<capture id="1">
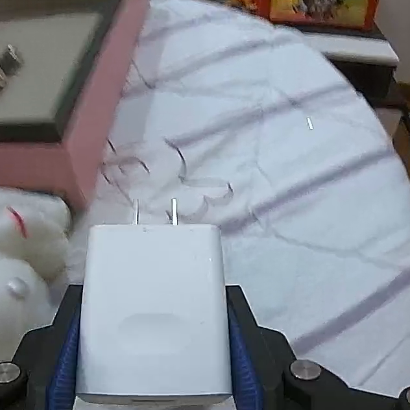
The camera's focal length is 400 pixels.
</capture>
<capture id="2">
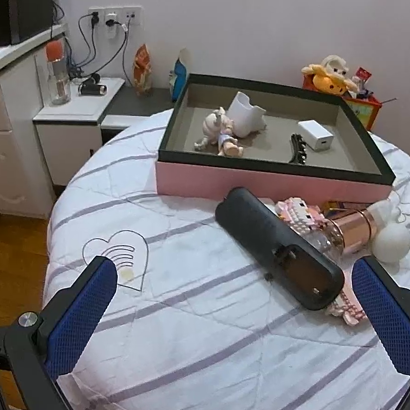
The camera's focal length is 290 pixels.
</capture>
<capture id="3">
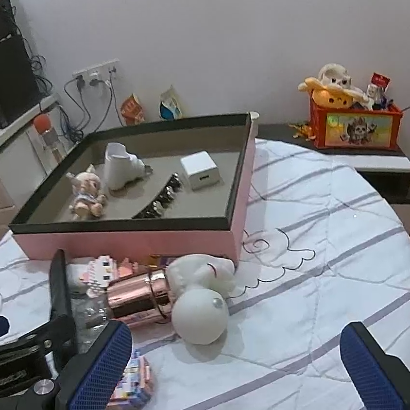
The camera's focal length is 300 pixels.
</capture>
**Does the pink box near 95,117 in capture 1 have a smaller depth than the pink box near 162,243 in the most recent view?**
yes

